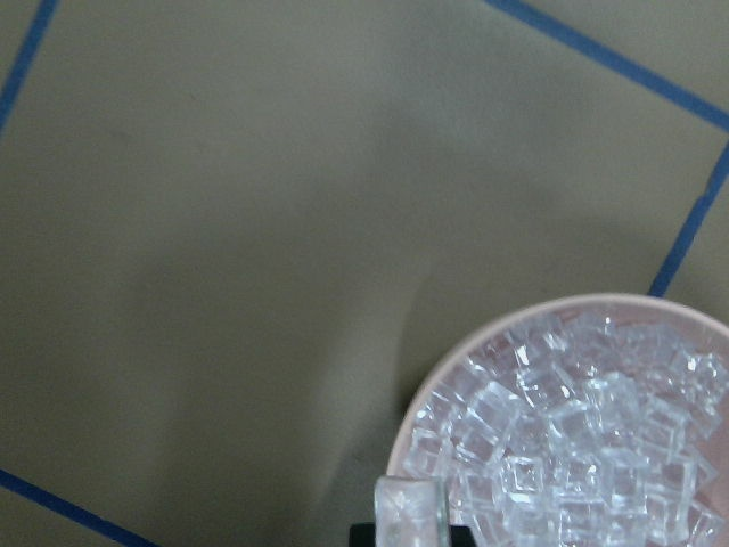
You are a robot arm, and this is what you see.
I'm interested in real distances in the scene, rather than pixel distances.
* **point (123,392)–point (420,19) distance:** 12 inches
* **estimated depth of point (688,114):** 13 inches
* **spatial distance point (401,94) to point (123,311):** 9 inches
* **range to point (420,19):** 12 inches
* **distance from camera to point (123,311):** 13 inches
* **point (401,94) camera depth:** 12 inches
